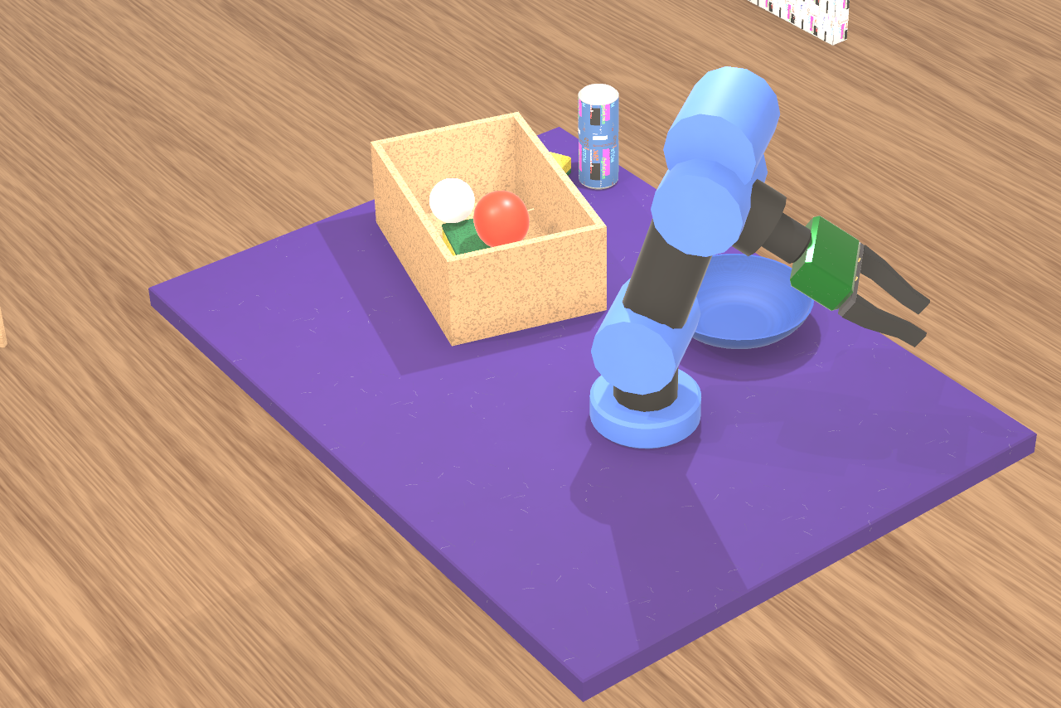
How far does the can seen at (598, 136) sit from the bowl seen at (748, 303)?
Close to 1.1 feet.
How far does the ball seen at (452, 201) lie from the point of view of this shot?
Around 8.9 feet.
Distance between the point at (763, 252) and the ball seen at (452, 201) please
It's about 5.6 feet.
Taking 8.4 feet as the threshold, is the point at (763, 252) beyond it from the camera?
Yep
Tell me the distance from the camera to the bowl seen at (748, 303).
The depth is 8.7 feet.
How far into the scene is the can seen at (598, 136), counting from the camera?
9.3 feet or so.
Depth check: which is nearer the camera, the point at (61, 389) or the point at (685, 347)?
Pretty sure it's the point at (685, 347).
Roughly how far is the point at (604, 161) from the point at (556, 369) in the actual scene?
Roughly 1.3 feet.
